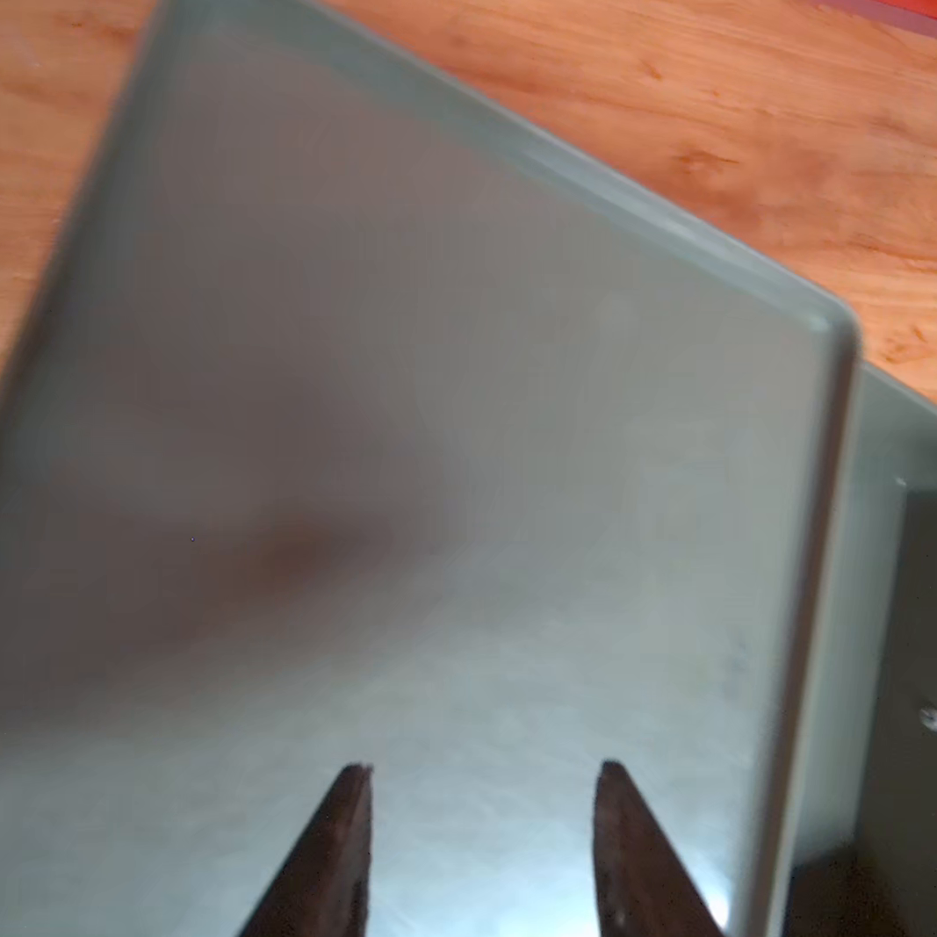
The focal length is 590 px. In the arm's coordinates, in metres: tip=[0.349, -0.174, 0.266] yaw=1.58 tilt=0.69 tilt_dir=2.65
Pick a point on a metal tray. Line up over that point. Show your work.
Metal tray: pixel (398, 483)
Spot straight below the gripper: (414, 725)
Offset right in the picture ≈ -0.006 m
Offset up in the picture ≈ 0.051 m
Picture right, in the arm's axes = (cos(yaw), sin(yaw)) = (cos(1.58), sin(1.58)) = (-0.009, 1.000)
Picture up, in the arm's axes = (-sin(yaw), cos(yaw)) = (-1.000, -0.009)
Move = offset right × picture right + offset up × picture up = -0.006 × (-0.009, 1.000) + 0.051 × (-1.000, -0.009) = (-0.051, -0.006) m
Target = tip + move = (0.349, -0.174) + (-0.051, -0.006) = (0.298, -0.180) m
Length of the move = √((-0.051)² + (-0.006)²) = 0.051 m
Lined up to begin with (within 0.02 m)? 0.051 ≥ 0.02, so no
